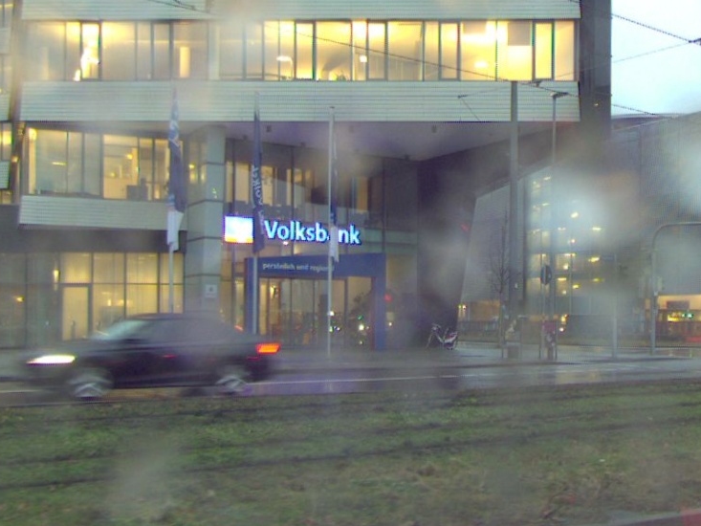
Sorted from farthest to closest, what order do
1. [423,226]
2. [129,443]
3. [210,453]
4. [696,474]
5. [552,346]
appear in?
[423,226]
[552,346]
[129,443]
[210,453]
[696,474]

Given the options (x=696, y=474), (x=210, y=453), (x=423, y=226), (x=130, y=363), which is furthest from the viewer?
(x=423, y=226)

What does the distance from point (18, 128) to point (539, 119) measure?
20680 millimetres

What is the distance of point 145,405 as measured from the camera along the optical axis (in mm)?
14002

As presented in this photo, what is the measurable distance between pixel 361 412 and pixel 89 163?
27339 millimetres

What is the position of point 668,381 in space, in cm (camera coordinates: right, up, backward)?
(661, -236, -1942)

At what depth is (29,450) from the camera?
915 cm

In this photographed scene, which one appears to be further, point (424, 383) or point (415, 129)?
point (415, 129)

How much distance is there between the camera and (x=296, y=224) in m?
40.1

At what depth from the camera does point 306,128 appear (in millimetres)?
38073

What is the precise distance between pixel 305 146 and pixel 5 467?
33603 millimetres

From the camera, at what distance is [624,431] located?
10591mm

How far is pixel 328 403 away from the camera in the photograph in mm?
14557

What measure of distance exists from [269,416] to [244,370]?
17.9 feet

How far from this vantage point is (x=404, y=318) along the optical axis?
1705 inches

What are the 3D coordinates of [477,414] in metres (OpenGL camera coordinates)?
(1.67, -1.91, -12.24)

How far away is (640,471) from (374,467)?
2.25 metres

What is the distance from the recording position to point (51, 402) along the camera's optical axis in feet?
45.8

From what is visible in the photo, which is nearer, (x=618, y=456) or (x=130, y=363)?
(x=618, y=456)

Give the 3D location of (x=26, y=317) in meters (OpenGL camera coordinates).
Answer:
(-13.23, -2.17, -38.57)

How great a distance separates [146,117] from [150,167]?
84.8 inches

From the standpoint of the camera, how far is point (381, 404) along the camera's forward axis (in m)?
14.0

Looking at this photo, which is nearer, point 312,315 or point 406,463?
point 406,463
